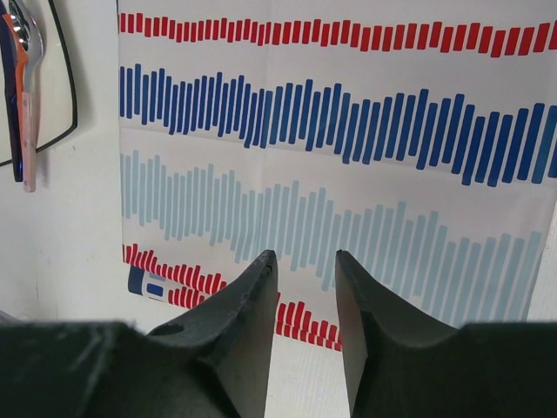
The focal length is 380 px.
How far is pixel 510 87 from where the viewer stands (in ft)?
0.754

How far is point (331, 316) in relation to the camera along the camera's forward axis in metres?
0.316

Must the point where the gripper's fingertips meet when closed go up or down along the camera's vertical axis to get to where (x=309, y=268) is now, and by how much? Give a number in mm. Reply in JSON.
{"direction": "down", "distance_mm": 33}

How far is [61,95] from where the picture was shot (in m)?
0.440

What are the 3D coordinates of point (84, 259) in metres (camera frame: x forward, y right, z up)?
(0.474, -0.234, -0.062)

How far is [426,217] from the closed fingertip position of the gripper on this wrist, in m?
0.154

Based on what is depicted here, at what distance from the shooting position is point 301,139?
30.6 cm

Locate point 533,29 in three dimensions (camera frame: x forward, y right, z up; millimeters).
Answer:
(219, 158, 112)

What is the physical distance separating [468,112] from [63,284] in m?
0.510

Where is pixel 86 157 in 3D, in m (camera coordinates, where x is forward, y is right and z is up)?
(0.438, -0.214, 0.058)

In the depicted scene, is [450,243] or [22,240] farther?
[22,240]

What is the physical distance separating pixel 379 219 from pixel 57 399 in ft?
0.889

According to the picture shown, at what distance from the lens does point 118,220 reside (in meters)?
0.430

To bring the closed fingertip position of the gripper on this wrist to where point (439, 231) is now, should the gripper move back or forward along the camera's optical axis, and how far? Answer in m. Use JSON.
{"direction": "forward", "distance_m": 0.115}

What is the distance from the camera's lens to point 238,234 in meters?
0.351

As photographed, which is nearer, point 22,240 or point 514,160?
point 514,160

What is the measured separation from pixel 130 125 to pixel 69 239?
0.187 metres

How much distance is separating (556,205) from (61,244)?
525mm

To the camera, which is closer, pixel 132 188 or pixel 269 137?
pixel 269 137

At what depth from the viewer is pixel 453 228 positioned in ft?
0.851

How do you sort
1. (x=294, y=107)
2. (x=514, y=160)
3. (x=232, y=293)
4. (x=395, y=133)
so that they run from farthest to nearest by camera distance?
1. (x=294, y=107)
2. (x=395, y=133)
3. (x=514, y=160)
4. (x=232, y=293)

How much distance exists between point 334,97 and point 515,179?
14.2 cm

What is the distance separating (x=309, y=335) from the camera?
1.088 feet

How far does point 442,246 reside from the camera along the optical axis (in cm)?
26.5

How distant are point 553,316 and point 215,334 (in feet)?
0.845

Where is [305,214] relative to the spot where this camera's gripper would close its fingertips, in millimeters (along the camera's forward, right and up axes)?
(166, 12, 14)

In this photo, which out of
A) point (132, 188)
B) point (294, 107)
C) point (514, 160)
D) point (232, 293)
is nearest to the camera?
point (232, 293)
